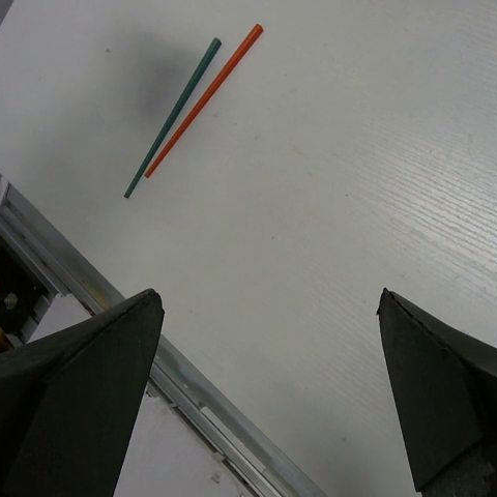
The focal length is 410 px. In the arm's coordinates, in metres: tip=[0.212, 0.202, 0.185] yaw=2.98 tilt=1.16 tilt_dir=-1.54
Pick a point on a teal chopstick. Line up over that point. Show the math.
Teal chopstick: pixel (216, 44)
Spot straight below the gripper: (371, 325)
Error right in the picture ≈ -0.143 m
Error up in the picture ≈ 0.283 m
Picture right, in the arm's axes = (cos(yaw), sin(yaw)) = (cos(2.98), sin(2.98)) = (-0.987, 0.161)
Picture up, in the arm's axes = (-sin(yaw), cos(yaw)) = (-0.161, -0.987)
Move = error right · picture right + error up · picture up = -0.143 · (-0.987, 0.161) + 0.283 · (-0.161, -0.987) = (0.096, -0.302) m
New position = tip + move = (0.212, 0.202) + (0.096, -0.302) = (0.308, -0.100) m
Distance to move = √(0.096² + (-0.302)²) = 0.317 m
Lined up already (within 0.02 m)? 0.317 ≥ 0.02, so no
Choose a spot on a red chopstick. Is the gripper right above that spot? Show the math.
Red chopstick: pixel (258, 30)
Spot straight below the gripper: (371, 325)
Error right in the picture ≈ -0.095 m
Error up in the picture ≈ 0.280 m
Picture right, in the arm's axes = (cos(yaw), sin(yaw)) = (cos(2.98), sin(2.98)) = (-0.987, 0.161)
Picture up, in the arm's axes = (-sin(yaw), cos(yaw)) = (-0.161, -0.987)
Move = error right · picture right + error up · picture up = -0.095 · (-0.987, 0.161) + 0.280 · (-0.161, -0.987) = (0.049, -0.292) m
New position = tip + move = (0.212, 0.202) + (0.049, -0.292) = (0.261, -0.090) m
Distance to move = √(0.049² + (-0.292)²) = 0.296 m
Lined up (within 0.02 m)? 0.296 ≥ 0.02, so no
